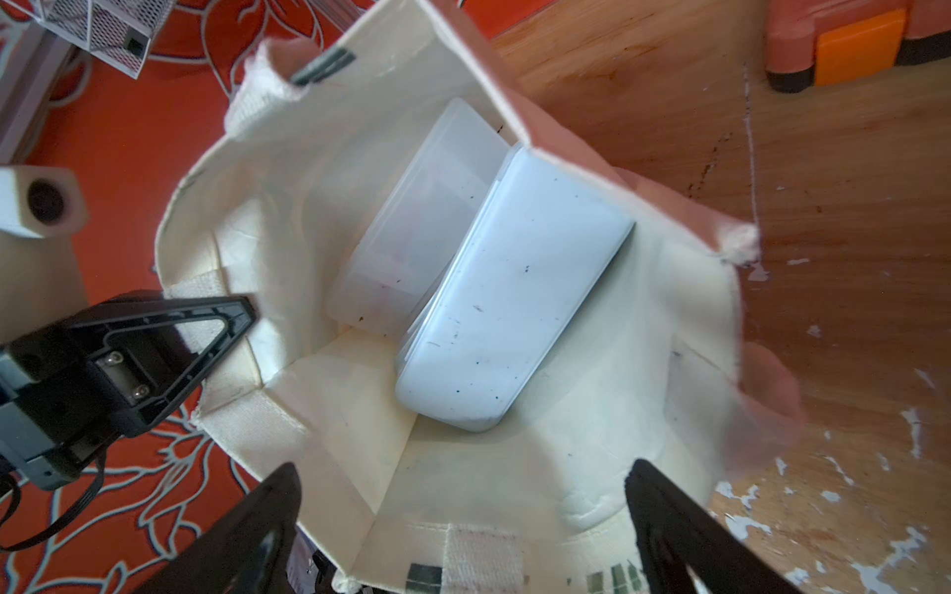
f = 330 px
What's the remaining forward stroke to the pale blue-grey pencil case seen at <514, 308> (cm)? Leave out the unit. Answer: 13.6
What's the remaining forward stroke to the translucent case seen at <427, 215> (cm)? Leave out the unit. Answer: 19.5
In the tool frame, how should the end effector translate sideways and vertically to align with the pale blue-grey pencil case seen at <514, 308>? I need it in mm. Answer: right: 32; down: 24
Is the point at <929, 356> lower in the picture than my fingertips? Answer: no
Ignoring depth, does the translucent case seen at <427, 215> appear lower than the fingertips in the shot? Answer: no
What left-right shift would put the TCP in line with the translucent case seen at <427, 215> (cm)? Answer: left: 3.2
